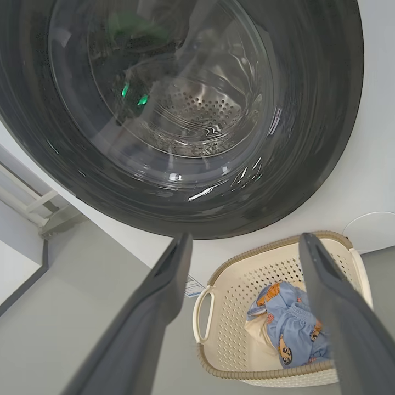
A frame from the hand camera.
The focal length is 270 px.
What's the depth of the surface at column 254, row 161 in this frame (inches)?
About 15.0 inches.
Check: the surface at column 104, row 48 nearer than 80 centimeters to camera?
Yes.
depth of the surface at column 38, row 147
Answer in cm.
About 41.6 centimeters.
